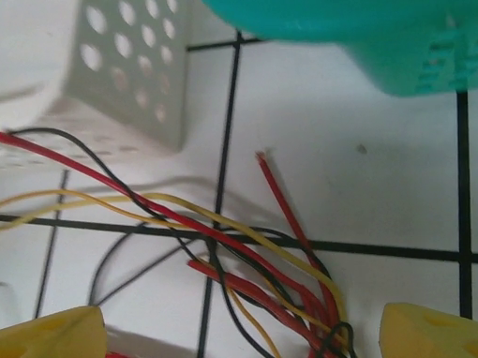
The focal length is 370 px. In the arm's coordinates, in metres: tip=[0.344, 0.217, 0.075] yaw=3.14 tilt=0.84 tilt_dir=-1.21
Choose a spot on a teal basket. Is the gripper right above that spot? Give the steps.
Teal basket: at (443, 48)
Where the gripper would land: (295, 316)
Offset right in the picture ≈ 0.057 m
Offset up in the picture ≈ 0.065 m
Picture right, in the arm's axes = (cos(yaw), sin(yaw)) = (cos(3.14), sin(3.14)) = (-1.000, 0.002)
Picture up, in the arm's axes = (-sin(yaw), cos(yaw)) = (-0.002, -1.000)
Move = offset right · picture right + offset up · picture up = 0.057 · (-1.000, 0.002) + 0.065 · (-0.002, -1.000) = (-0.057, -0.065) m
New position = tip + move = (0.344, 0.217) + (-0.057, -0.065) = (0.287, 0.152) m
Distance to move = √((-0.057)² + (-0.065)²) = 0.086 m
Lined up (within 0.02 m)? 0.086 ≥ 0.02, so no
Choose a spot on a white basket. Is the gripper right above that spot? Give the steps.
White basket: at (68, 45)
Where the gripper would land: (295, 316)
Offset right in the picture ≈ -0.043 m
Offset up in the picture ≈ 0.079 m
Picture right, in the arm's axes = (cos(yaw), sin(yaw)) = (cos(3.14), sin(3.14)) = (-1.000, 0.002)
Picture up, in the arm's axes = (-sin(yaw), cos(yaw)) = (-0.002, -1.000)
Move = offset right · picture right + offset up · picture up = -0.043 · (-1.000, 0.002) + 0.079 · (-0.002, -1.000) = (0.043, -0.079) m
New position = tip + move = (0.344, 0.217) + (0.043, -0.079) = (0.387, 0.138) m
Distance to move = √(0.043² + (-0.079)²) = 0.090 m
Lined up (within 0.02 m)? 0.090 ≥ 0.02, so no
